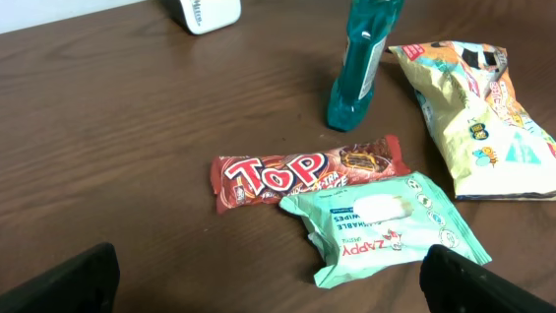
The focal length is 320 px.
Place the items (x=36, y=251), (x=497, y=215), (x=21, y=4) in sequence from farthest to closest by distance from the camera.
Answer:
1. (x=21, y=4)
2. (x=497, y=215)
3. (x=36, y=251)

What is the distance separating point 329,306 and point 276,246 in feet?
0.181

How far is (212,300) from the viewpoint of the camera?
0.216 meters

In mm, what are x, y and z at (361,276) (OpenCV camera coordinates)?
(54, 77, 208)

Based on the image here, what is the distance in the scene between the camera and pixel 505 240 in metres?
0.256

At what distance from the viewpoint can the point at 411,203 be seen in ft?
0.772

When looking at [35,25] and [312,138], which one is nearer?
[312,138]

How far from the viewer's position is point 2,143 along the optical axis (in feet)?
0.969

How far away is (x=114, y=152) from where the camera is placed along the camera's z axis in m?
0.295

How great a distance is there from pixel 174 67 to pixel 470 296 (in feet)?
1.257

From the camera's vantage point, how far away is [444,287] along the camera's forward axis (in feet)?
0.278

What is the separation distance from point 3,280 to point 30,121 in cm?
17.0

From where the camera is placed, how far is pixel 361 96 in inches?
11.75

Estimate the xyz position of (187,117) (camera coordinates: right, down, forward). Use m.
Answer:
(-0.095, -0.041, 0.330)

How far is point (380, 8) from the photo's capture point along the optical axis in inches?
9.25

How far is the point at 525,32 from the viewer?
483 millimetres

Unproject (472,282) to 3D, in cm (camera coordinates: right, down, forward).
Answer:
(4.4, 2.8, 7.3)

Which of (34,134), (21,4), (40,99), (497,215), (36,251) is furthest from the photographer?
(21,4)

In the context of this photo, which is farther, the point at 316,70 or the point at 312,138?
the point at 316,70

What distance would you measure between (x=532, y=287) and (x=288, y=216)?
7.11 inches

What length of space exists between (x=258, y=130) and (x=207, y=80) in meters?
0.103

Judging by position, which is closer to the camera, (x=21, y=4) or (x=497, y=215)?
(x=497, y=215)

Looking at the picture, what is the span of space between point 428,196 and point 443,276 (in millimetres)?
171
